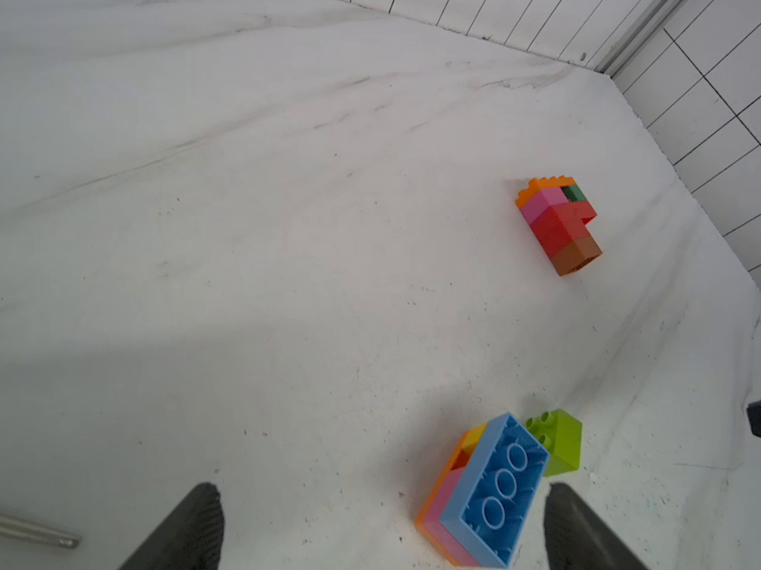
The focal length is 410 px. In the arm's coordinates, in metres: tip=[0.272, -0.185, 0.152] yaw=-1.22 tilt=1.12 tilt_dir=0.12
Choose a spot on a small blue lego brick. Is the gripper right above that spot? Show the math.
Small blue lego brick: pixel (483, 517)
Spot straight below the gripper: (262, 536)
Gap right in the picture ≈ 0.095 m
Gap up in the picture ≈ 0.007 m
Picture right, in the arm's axes = (cos(yaw), sin(yaw)) = (cos(-1.22), sin(-1.22)) = (0.344, -0.939)
Picture up, in the arm's axes = (-sin(yaw), cos(yaw)) = (0.939, 0.344)
Move = gap right · picture right + gap up · picture up = 0.095 · (0.344, -0.939) + 0.007 · (0.939, 0.344) = (0.039, -0.087) m
Target = tip + move = (0.272, -0.185) + (0.039, -0.087) = (0.311, -0.272) m
Distance to move = √(0.039² + (-0.087)²) = 0.095 m
Lined up (within 0.02 m)? 0.095 ≥ 0.02, so no
